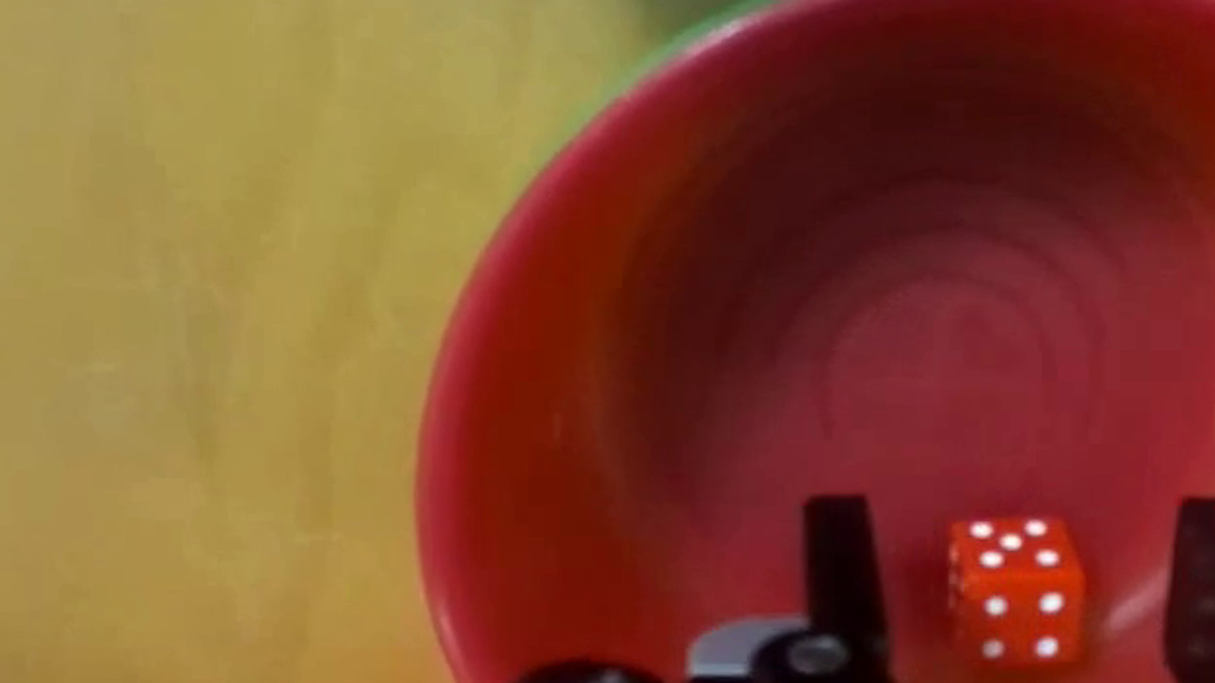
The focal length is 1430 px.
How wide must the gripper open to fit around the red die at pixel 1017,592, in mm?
18 mm
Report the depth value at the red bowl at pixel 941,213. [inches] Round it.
7 in
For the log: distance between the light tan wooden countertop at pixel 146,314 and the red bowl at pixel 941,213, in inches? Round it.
4 in
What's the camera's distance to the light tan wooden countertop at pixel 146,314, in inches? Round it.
8 in
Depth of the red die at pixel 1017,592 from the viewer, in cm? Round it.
19 cm
